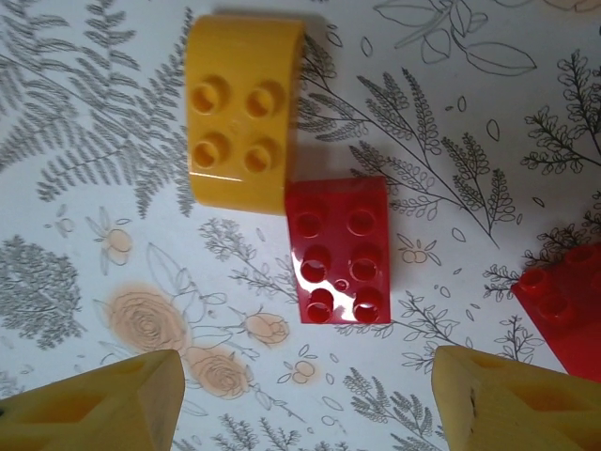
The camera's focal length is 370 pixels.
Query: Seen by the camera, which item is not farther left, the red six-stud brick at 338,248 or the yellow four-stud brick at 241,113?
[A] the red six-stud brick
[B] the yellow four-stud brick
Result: [A]
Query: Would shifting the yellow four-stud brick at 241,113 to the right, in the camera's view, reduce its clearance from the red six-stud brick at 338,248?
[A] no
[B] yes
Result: [B]
